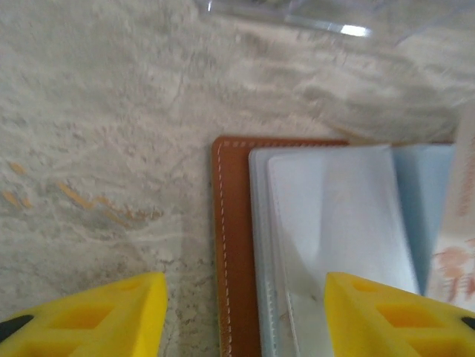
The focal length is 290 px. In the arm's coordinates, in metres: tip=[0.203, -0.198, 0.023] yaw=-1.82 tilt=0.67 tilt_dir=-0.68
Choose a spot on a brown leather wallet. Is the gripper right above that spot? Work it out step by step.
Brown leather wallet: at (240, 338)
Where the gripper would land: (238, 284)
Gap right in the image: about 0.001 m
Gap up in the image: about -0.018 m
Image right, in the arm's axes = (cos(yaw), sin(yaw)) = (cos(-1.82), sin(-1.82)) = (-0.247, -0.969)
Image up, in the arm's axes = (-sin(yaw), cos(yaw)) = (0.969, -0.247)
Move = gap right * image right + gap up * image up = 0.001 * (-0.247, -0.969) + (-0.018) * (0.969, -0.247) = (-0.018, 0.003) m
Target = tip + move = (0.203, -0.198) + (-0.018, 0.003) = (0.185, -0.195) m
Distance to move = sqrt((-0.018)^2 + 0.003^2) = 0.018 m
Lined up (within 0.02 m)? 0.018 < 0.02, so yes
